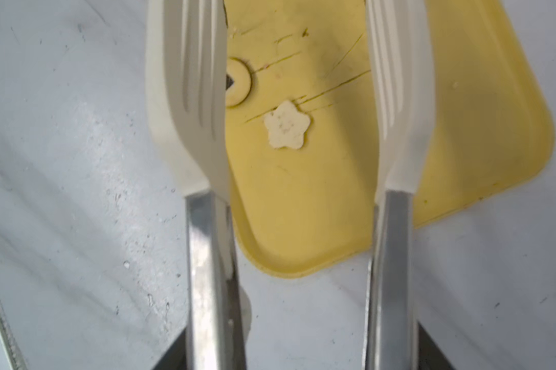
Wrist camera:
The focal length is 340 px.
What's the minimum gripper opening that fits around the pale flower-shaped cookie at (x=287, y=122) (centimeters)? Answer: 3.0 centimeters
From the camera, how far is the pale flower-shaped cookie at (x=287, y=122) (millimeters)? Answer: The camera is 226 millimeters from the pale flower-shaped cookie at (x=287, y=122).
